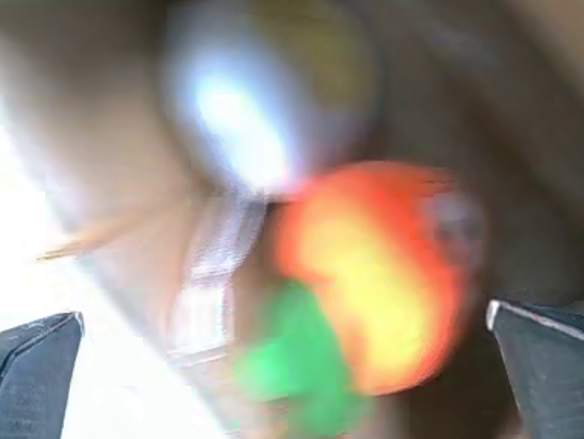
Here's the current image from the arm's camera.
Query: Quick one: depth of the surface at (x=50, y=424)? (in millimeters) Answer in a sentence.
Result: Seen from the camera, the surface at (x=50, y=424) lies at a depth of 85 millimetres.
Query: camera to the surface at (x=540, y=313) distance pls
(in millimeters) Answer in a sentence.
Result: The scene depth at the surface at (x=540, y=313) is 95 millimetres.
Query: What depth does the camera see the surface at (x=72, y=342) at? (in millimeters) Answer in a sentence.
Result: The depth of the surface at (x=72, y=342) is 97 millimetres.
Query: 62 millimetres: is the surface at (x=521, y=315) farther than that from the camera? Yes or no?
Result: yes
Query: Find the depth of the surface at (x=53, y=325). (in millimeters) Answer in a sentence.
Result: The distance between the camera and the surface at (x=53, y=325) comes out to 89 millimetres.
